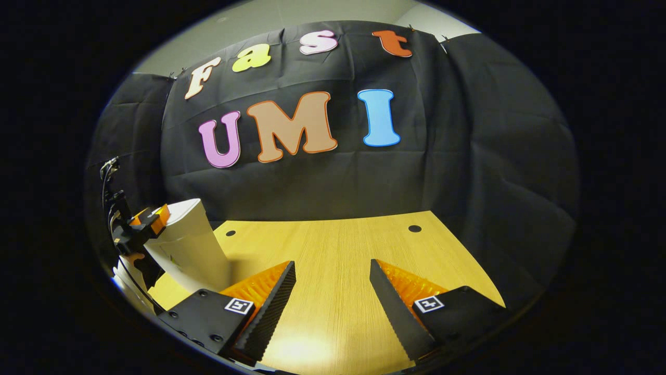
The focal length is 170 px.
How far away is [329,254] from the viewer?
0.570 metres

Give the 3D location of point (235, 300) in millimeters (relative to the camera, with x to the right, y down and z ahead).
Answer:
(-53, 63, 72)

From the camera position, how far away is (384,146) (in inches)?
26.71

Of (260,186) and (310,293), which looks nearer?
(310,293)

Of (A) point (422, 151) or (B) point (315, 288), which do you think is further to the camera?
(A) point (422, 151)

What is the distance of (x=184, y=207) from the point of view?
0.347 metres

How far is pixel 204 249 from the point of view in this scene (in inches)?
14.19

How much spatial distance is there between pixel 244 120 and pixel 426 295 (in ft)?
2.915

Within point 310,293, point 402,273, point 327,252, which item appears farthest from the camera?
point 327,252

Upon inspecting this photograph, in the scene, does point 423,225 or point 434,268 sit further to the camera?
point 423,225

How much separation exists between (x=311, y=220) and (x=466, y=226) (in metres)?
0.901

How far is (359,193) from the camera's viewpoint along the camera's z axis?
773 millimetres

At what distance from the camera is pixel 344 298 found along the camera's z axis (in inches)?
14.89

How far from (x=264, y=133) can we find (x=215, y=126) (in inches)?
11.94

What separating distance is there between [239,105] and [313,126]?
40.6 cm

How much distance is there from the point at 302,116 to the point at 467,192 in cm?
95.5

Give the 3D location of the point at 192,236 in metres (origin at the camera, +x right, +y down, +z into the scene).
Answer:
(-0.342, 0.094, 0.321)

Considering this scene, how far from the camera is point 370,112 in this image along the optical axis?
0.621 m

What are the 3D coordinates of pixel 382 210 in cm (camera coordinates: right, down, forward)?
(25.9, 3.7, 80.1)

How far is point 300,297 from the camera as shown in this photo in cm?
39.2

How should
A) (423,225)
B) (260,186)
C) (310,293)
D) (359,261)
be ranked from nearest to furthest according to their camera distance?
(310,293) < (359,261) < (423,225) < (260,186)

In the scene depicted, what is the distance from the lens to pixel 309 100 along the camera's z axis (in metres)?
0.606

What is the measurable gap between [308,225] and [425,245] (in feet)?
1.689
